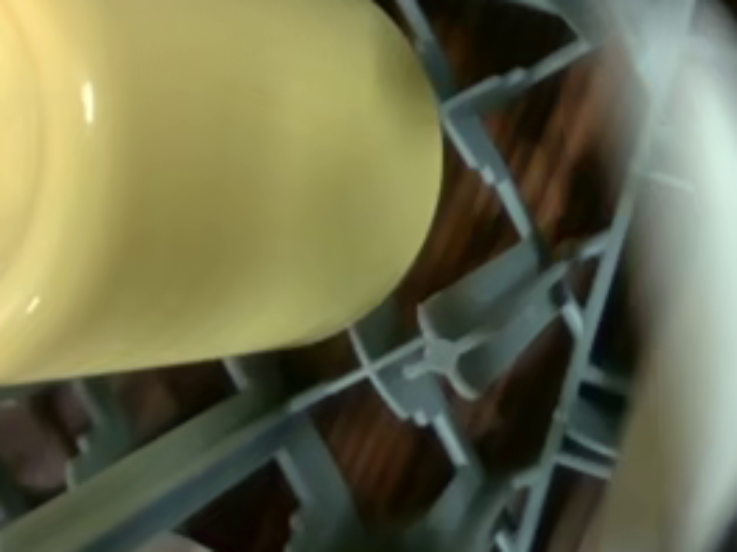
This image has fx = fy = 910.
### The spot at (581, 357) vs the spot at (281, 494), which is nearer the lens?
The spot at (581, 357).

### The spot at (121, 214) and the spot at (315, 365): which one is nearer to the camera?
The spot at (121, 214).

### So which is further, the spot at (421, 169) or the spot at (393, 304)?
The spot at (393, 304).

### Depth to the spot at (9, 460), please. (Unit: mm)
253 mm.

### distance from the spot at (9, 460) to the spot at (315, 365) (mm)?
89 mm.

